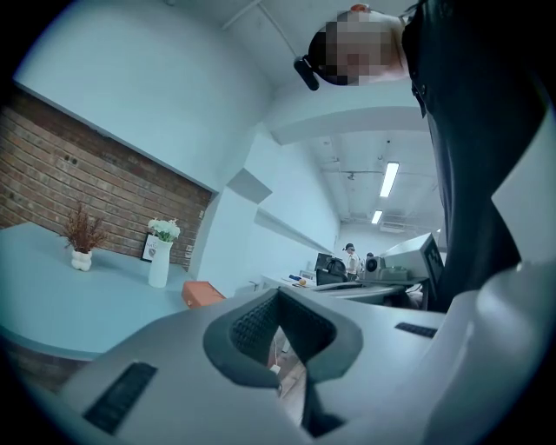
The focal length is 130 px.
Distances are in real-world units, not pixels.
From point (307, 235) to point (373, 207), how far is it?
320.4cm

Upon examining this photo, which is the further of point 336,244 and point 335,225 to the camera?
point 336,244

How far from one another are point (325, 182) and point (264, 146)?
259.0 cm

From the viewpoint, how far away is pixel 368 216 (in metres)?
4.541

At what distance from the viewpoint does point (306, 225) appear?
97.55 inches

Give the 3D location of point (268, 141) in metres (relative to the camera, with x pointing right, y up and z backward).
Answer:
(-0.083, 0.776, -1.117)

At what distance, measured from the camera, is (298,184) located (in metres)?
2.080

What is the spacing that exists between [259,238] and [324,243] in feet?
8.268

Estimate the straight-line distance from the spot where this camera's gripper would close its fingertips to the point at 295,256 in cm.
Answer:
262.6

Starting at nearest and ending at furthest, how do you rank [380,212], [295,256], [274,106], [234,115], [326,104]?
[326,104] < [234,115] < [274,106] < [295,256] < [380,212]

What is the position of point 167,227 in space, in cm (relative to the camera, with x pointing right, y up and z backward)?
(-52.6, -1.9, -52.4)

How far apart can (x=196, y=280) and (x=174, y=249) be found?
12.13 inches

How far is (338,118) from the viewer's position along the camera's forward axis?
2.644 feet

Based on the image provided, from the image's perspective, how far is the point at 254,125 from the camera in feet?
3.637

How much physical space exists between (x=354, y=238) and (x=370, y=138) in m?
4.190

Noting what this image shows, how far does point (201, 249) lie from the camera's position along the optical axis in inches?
37.41

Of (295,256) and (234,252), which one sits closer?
(234,252)

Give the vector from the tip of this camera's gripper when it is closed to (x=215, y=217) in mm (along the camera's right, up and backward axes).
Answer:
(-488, 98, -870)

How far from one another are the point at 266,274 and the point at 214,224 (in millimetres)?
1032

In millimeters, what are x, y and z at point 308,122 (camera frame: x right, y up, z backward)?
(269, 851, -924)

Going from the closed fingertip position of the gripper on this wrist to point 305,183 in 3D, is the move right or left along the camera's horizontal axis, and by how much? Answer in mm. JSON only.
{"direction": "right", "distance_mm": 510}

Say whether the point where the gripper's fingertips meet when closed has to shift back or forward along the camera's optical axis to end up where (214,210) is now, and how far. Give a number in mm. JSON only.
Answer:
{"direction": "forward", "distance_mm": 892}

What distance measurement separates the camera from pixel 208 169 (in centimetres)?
93.0

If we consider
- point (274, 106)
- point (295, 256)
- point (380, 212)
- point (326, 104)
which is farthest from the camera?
point (380, 212)

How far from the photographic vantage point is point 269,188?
121.8 centimetres

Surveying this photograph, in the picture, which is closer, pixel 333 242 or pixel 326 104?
pixel 326 104

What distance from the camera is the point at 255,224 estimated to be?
63.86 inches
